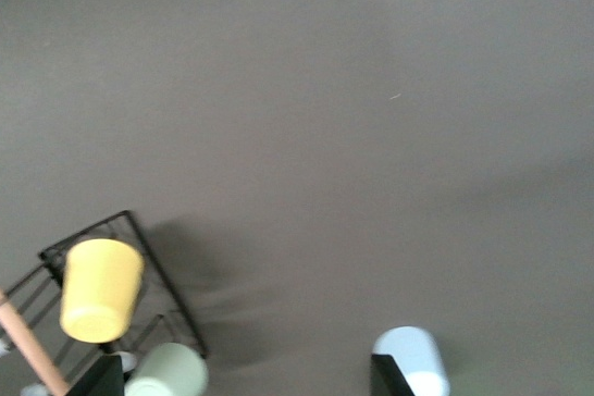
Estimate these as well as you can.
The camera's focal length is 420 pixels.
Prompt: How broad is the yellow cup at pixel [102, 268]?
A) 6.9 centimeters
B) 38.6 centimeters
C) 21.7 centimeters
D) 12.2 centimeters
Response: A

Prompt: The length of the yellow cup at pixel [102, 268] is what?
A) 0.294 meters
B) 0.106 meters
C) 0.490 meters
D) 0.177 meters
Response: B

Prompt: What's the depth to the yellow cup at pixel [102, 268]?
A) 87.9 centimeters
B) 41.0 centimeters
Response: B

